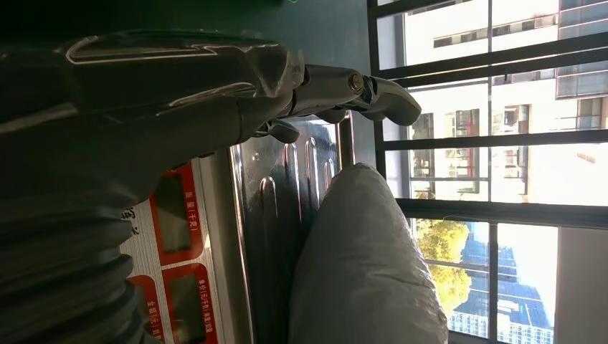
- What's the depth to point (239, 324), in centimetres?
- 22.3 cm
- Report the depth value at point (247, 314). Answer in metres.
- 0.225 m
